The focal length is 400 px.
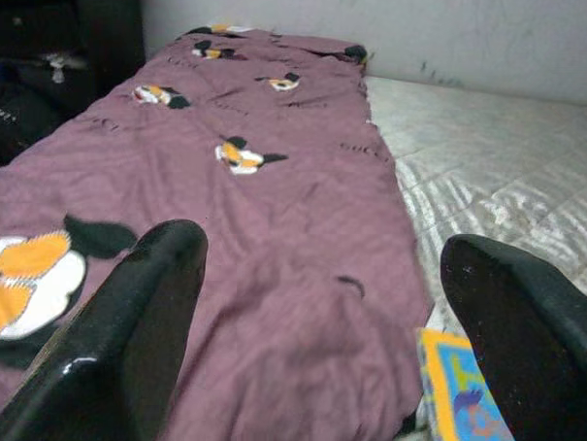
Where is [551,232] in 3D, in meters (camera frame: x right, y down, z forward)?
(0.415, 0.020, 0.620)

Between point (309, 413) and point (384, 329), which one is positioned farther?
point (384, 329)

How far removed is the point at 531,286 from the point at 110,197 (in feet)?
1.800

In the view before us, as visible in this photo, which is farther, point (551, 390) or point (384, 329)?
point (384, 329)

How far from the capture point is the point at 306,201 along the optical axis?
572 millimetres

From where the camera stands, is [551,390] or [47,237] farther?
[47,237]

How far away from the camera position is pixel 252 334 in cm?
31.0

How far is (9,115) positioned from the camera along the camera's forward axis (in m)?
1.004

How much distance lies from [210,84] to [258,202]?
52.9 centimetres

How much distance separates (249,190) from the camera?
0.583 meters

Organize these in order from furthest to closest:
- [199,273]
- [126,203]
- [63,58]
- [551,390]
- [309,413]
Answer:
[63,58], [126,203], [309,413], [199,273], [551,390]

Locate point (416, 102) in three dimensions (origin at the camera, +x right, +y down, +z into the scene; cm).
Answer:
(36.3, -34.7, 114.3)

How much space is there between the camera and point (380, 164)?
27.81 inches

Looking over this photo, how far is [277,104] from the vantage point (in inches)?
35.45

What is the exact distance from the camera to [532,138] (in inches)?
39.31

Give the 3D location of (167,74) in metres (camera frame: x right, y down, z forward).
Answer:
(-0.314, -0.364, 0.979)

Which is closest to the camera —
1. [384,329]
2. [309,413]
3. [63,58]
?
[309,413]

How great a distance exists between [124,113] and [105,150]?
169 millimetres

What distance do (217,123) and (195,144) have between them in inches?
4.27

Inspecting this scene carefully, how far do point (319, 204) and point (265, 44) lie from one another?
32.94 inches

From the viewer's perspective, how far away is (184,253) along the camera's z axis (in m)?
0.085

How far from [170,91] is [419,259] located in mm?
669

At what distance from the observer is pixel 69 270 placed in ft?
1.364
